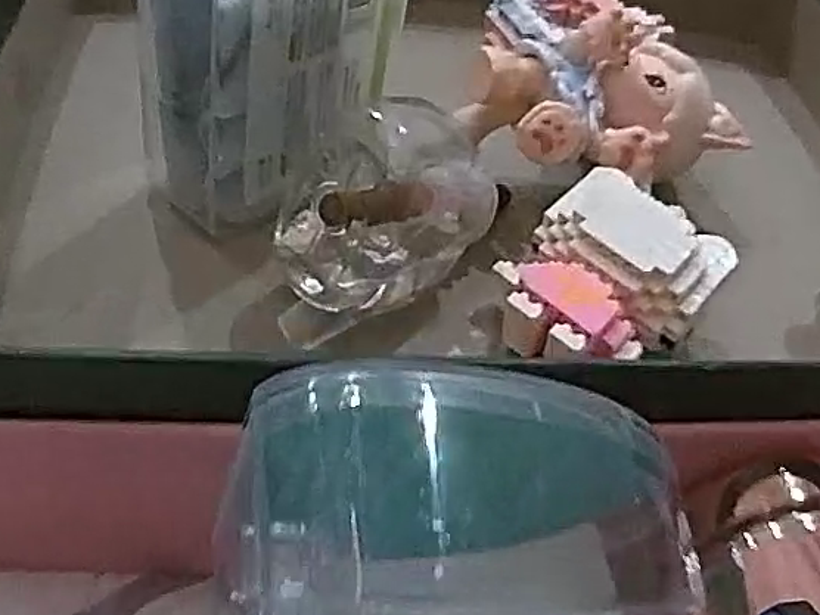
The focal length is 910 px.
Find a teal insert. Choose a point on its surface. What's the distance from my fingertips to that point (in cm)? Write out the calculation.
Where the fingertips would meet: at (355, 584), depth ≈ 13.1 cm
Teal insert: at (449, 472), depth ≈ 10.3 cm
Ahead = object depth - fingertip depth = 10.3 - 13.1 = -2.8 cm
Right of the fingertips ≈ 1.1 cm
Down from the fingertips ≈ -2.0 cm
Distance = √(ahead² + right² + down²) = √((-2.8)² + 1.1² + (-2.0)²) = 3.6 cm
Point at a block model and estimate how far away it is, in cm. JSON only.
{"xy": [617, 264], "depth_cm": 19.4}
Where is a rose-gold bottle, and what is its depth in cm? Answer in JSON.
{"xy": [794, 574], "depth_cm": 13.6}
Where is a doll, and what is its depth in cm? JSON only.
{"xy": [617, 87], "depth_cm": 22.9}
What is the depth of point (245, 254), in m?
0.219
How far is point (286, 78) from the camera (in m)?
0.196
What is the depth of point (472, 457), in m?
0.105
